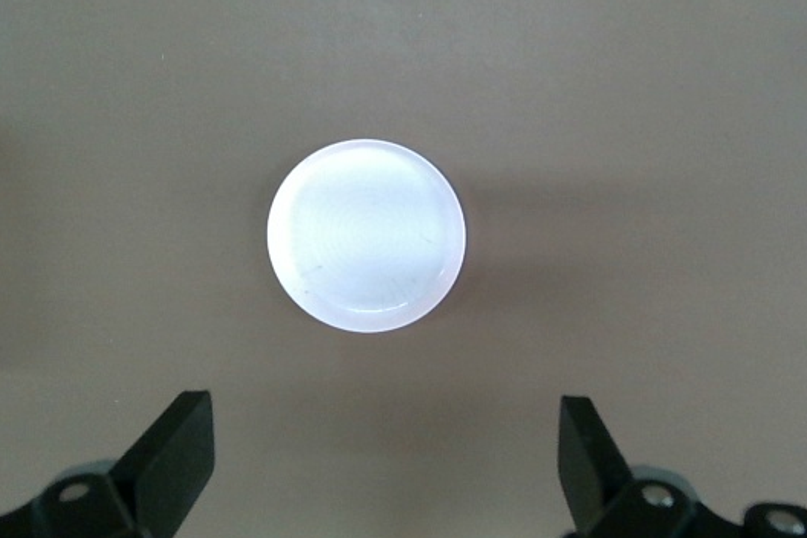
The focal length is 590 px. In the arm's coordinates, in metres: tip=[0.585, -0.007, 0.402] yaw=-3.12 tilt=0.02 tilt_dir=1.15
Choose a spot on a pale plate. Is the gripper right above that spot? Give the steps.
Pale plate: pixel (367, 236)
Spot straight below the gripper: (418, 199)
Gap right in the picture ≈ -0.050 m
Gap up in the picture ≈ -0.034 m
Picture right, in the arm's axes = (cos(yaw), sin(yaw)) = (cos(-3.12), sin(-3.12)) = (-1.000, -0.022)
Picture up, in the arm's axes = (-sin(yaw), cos(yaw)) = (0.022, -1.000)
Move = gap right × picture right + gap up × picture up = -0.050 × (-1.000, -0.022) + (-0.034) × (0.022, -1.000) = (0.049, 0.035) m
New position = tip + move = (0.585, -0.007) + (0.049, 0.035) = (0.634, 0.028) m
Length of the move = √(0.049² + 0.035²) = 0.060 m
Lined up (within 0.02 m)? 0.060 ≥ 0.02, so no
